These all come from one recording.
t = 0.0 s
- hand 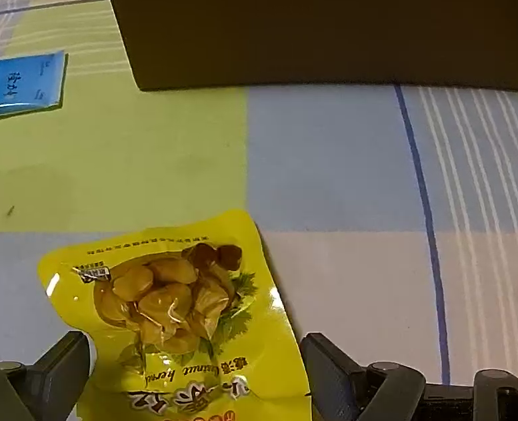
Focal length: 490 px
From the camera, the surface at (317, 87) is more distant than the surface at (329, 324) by 6.3 centimeters.
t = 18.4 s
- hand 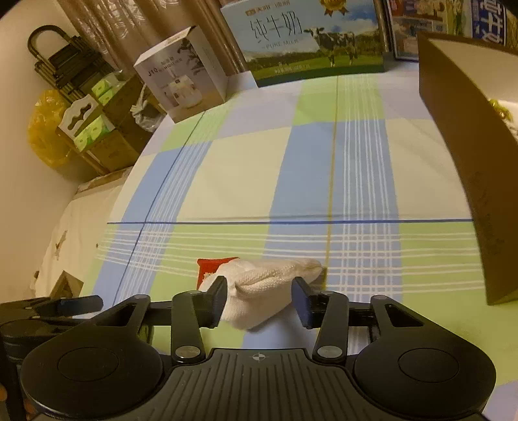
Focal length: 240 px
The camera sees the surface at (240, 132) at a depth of 39.8 centimeters.
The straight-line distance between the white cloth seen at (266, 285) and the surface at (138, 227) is 28.9 centimeters.
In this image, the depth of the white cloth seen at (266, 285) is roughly 17.2 centimeters.
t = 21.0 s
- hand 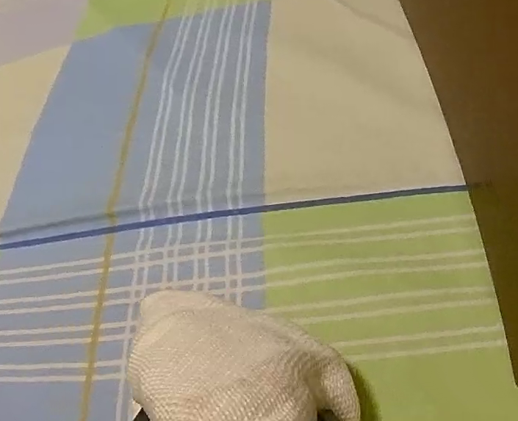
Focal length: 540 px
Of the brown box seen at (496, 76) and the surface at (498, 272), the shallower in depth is the brown box seen at (496, 76).
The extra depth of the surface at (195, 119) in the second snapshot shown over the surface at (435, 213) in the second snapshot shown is 28.3 centimeters.
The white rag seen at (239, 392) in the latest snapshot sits 12.0 centimeters from the camera.
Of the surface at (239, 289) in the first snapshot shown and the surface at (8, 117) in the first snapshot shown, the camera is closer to the surface at (239, 289) in the first snapshot shown.
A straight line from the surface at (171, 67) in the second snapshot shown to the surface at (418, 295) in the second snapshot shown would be 54.0 centimeters long.
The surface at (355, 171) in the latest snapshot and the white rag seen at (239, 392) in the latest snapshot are 15.1 centimeters apart.
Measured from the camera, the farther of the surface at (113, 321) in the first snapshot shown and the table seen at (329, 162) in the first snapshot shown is the table seen at (329, 162) in the first snapshot shown.
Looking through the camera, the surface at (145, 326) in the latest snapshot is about 15.0 centimeters away.
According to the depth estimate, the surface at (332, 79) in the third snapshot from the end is 23.6 centimeters from the camera.
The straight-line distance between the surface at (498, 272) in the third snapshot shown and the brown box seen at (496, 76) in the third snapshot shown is 7.6 centimeters.
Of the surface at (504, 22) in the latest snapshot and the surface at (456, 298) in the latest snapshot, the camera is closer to the surface at (504, 22) in the latest snapshot.
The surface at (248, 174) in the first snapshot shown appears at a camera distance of 21.1 centimeters.
